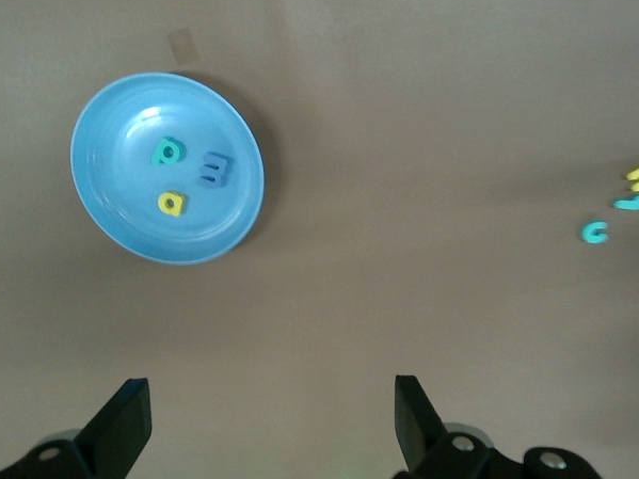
Question: Estimate the left/right move needed to align the gripper with the blue plate at x=106, y=217. (Unit: inches) Use signs: + is right.
Answer: -7.9

Question: Question for the scene: gripper goes 25 inches ahead in its facing direction — is the blue plate at x=106, y=217 still beyond it? Reply YES or NO.
Answer: NO

Question: Tell me the up/down offset of the blue plate at x=106, y=217 relative to the end effector's line of sight in the wrist image. (Unit: inches) Count up as positive.
Answer: 1.9

